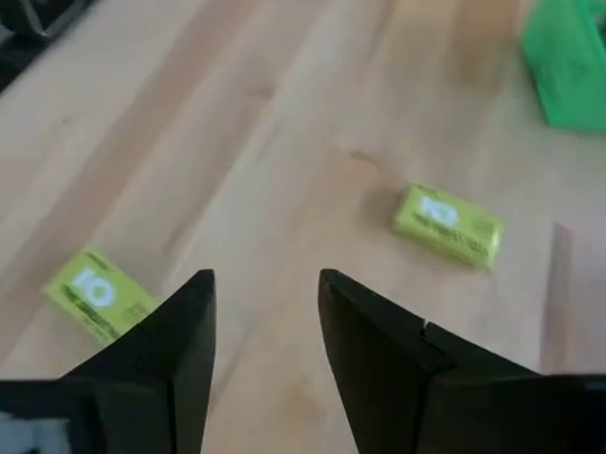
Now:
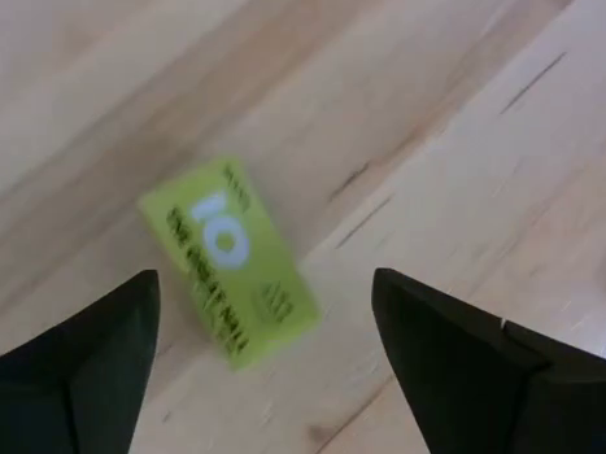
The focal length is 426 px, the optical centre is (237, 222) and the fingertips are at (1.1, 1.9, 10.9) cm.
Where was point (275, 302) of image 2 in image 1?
[139, 315]
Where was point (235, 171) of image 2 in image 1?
[93, 253]
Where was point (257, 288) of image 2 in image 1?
[125, 311]
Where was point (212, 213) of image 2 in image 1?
[86, 279]
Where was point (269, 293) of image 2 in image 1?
[133, 311]
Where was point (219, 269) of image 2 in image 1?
[99, 308]
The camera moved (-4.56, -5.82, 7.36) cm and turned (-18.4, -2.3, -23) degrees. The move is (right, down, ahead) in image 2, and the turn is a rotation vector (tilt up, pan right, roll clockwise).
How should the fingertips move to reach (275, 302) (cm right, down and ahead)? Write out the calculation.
Match in image 1: (139, 315)
Lens distortion: small
Corrected for the turn = (139, 315) rotated by (18.4, 2.3, 23) degrees = (156, 138)
Shift in y = 138 − 302 = -164 px
Pixels from centre = 138 − 222 = -84 px
Depth = (focal length × move down − pixels from centre × move ahead) / shift = (426 × (-5.82) − (-84) × 7.36) / (-164) = (-2479.32 − (-618.24)) / (-164) = -1861.08 / (-164) = 11.3 cm
Right of the camera = (x − centre x) × depth / focal length = (275 − 237) × 11.3 / 426 = 1.0 cm
Down from the camera = (y − centre y) × depth / focal length = (302 − 222) × 11.3 / 426 = 2.1 cm
Offset = (right, down, depth) − fingertips = (1.0, 2.1, 11.3) − (1.1, 1.9, 10.9) = (-0.1, 0.2, 0.4) cm
If I closed now, would that point be between the fingertips? yes
